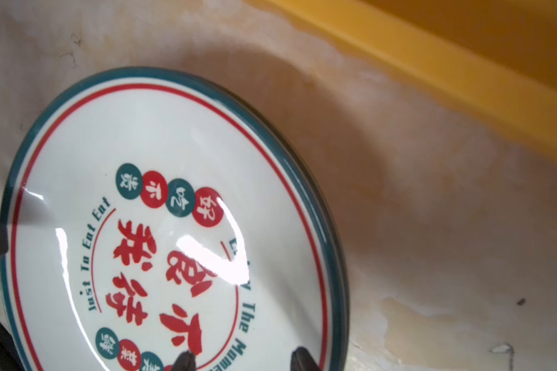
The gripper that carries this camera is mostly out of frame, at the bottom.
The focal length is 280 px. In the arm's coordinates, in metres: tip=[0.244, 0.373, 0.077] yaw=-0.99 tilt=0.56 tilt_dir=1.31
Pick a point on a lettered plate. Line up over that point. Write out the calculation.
Lettered plate: pixel (174, 244)
Where the gripper would land: (270, 318)
Gap right in the image ≈ -0.052 m
Gap up in the image ≈ 0.028 m
Image right, in the arm's axes = (cos(yaw), sin(yaw)) = (cos(-0.99), sin(-0.99)) = (0.549, -0.836)
Image up, in the arm's axes = (-sin(yaw), cos(yaw)) = (0.836, 0.549)
Move = gap right × image right + gap up × image up = -0.052 × (0.549, -0.836) + 0.028 × (0.836, 0.549) = (-0.005, 0.059) m
Target = tip + move = (0.244, 0.373) + (-0.005, 0.059) = (0.239, 0.432) m
Length of the move = √((-0.005)² + 0.059²) = 0.059 m
Lined up already (within 0.02 m)? 0.059 ≥ 0.02, so no
